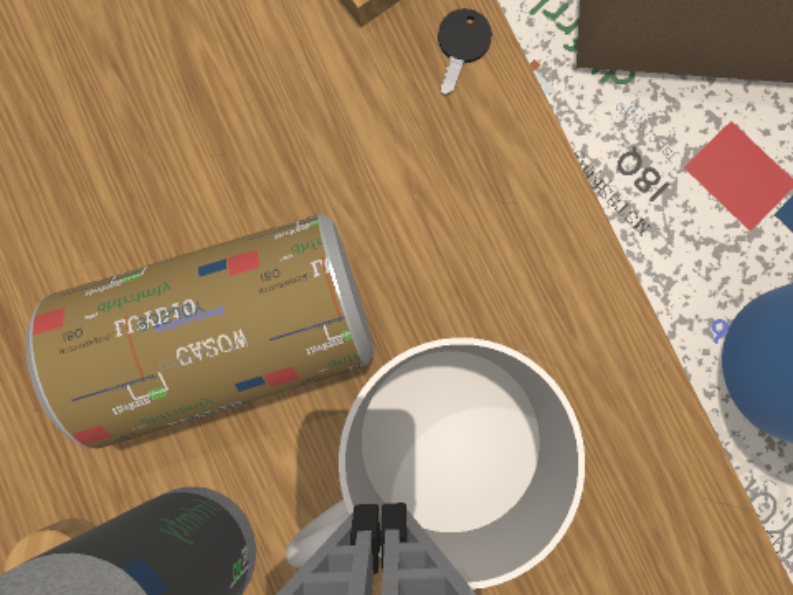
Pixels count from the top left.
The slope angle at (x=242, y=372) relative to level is 43°.
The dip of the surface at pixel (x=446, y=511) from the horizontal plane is 0°.
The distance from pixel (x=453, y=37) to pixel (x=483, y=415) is 18.1 centimeters.
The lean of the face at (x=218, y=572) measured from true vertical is 0°.
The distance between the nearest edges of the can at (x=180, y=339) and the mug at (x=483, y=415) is 0.6 centimeters.
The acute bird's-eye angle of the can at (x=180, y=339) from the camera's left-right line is 17°.
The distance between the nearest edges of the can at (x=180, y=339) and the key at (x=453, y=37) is 8.8 centimeters.
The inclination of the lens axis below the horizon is 84°.
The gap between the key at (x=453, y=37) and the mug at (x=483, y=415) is 12.1 centimeters.
